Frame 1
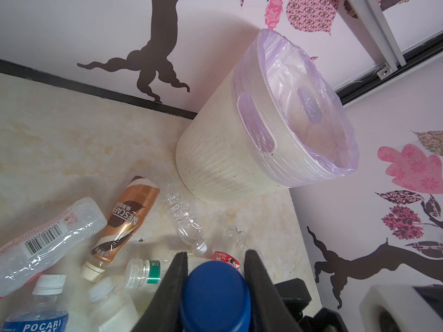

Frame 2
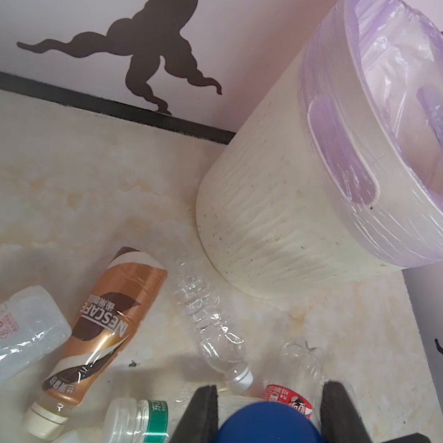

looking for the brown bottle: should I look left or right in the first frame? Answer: left
